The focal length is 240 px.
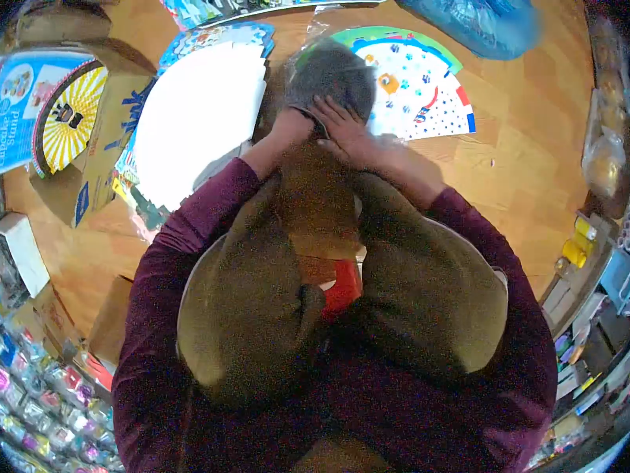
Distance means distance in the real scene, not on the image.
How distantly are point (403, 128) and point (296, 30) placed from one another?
304 millimetres

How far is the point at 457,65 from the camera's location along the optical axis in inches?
14.03

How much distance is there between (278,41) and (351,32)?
146 mm

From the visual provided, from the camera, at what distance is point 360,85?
1.254 feet

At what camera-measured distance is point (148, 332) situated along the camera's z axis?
0.633 ft

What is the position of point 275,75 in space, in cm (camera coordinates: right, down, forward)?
(-7.6, -31.8, 39.6)

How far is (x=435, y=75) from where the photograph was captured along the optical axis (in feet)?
1.228

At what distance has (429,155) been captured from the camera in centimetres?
48.9

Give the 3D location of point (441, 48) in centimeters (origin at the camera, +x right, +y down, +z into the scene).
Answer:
(26.8, -39.6, 33.9)

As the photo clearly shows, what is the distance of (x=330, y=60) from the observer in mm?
364

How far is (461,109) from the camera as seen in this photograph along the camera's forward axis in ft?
1.365

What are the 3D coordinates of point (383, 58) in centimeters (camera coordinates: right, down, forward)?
(13.3, -34.6, 36.1)

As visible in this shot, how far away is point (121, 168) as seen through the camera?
42.8cm

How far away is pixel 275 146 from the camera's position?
0.333 meters
